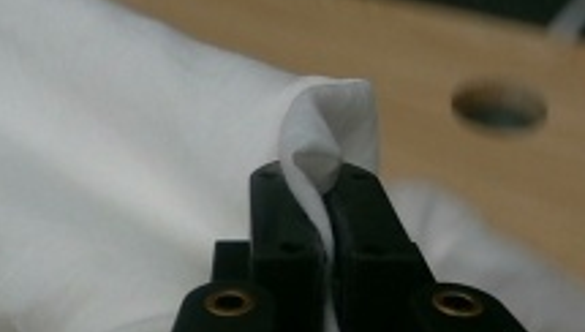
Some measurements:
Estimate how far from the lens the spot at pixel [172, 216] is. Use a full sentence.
Along the camera's viewing axis, the spot at pixel [172, 216] is 136 mm out.
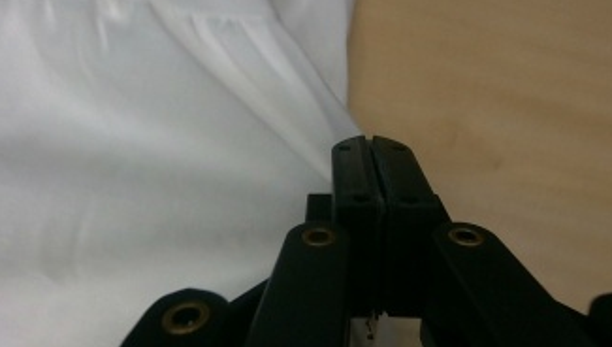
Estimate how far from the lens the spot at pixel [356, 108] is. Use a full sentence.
Along the camera's viewing axis, the spot at pixel [356, 108] is 183 mm out.
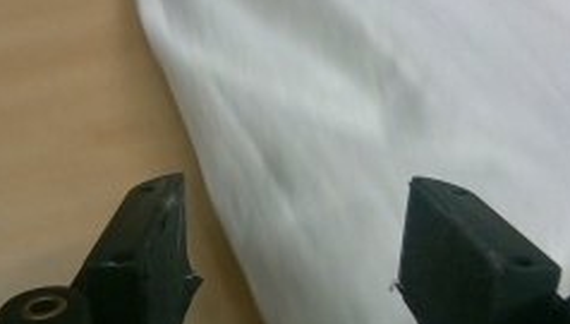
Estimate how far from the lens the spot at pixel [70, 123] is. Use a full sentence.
Along the camera's viewing axis, the spot at pixel [70, 123] is 181 mm out.
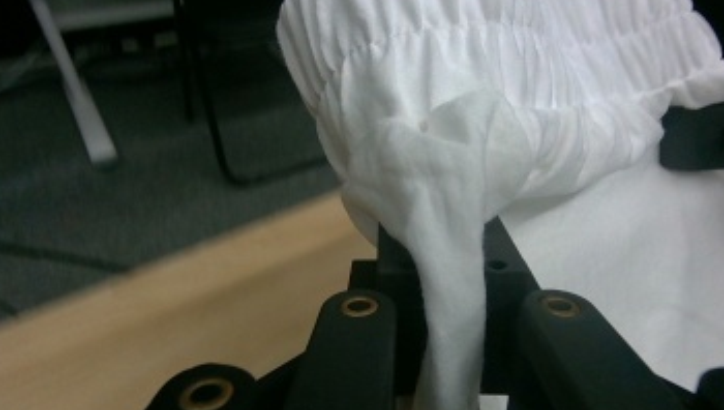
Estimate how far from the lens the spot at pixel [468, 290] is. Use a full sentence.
Along the camera's viewing axis, the spot at pixel [468, 290] is 80 mm out.
